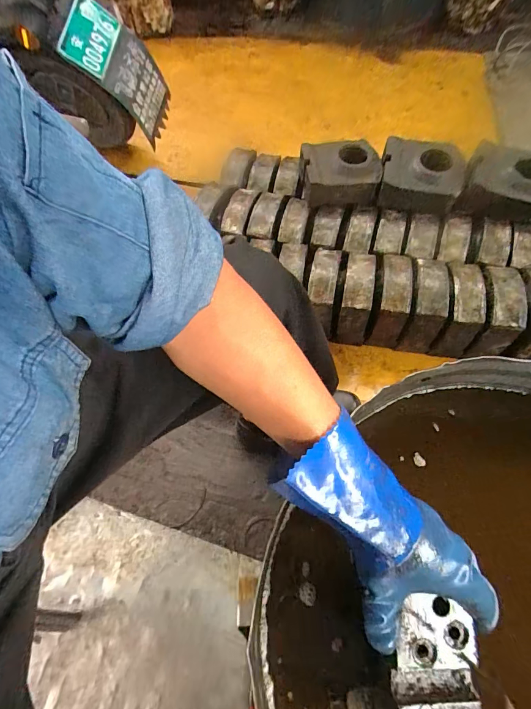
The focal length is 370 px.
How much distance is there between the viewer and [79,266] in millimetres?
210

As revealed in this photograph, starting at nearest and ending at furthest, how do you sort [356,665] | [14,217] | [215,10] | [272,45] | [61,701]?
[14,217]
[356,665]
[61,701]
[272,45]
[215,10]

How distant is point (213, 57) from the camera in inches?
66.56

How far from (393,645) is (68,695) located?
0.656 m

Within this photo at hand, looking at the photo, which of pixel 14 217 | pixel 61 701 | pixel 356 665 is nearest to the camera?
pixel 14 217

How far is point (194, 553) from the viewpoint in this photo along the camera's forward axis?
28.14 inches

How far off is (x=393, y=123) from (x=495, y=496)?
55.70 inches

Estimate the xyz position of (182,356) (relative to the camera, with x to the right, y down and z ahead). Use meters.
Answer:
(-0.068, 0.001, 0.305)

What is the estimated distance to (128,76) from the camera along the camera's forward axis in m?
1.075

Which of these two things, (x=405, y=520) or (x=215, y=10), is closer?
(x=405, y=520)

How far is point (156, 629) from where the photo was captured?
672 mm

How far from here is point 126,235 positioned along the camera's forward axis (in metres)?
0.222

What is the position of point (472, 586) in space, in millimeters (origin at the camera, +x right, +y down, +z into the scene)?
(172, 193, 309)

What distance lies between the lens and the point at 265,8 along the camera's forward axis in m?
1.744

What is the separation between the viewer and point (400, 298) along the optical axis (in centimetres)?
79.4

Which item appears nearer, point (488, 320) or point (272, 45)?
point (488, 320)

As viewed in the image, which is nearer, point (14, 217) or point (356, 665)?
point (14, 217)

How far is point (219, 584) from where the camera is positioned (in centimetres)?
68.4

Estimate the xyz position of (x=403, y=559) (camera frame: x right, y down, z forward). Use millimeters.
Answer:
(112, 166, 300)

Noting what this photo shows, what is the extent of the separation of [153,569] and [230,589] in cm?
15.6

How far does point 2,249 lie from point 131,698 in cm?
78.5

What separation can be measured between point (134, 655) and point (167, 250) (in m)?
0.755

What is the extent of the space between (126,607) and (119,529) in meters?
0.136
